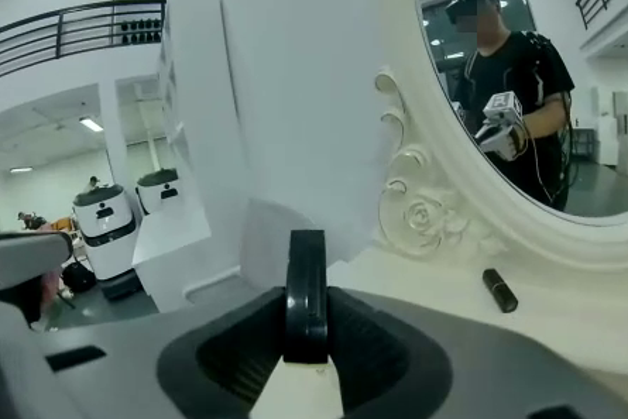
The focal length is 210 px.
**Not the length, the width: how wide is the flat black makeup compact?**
About 0.020 m

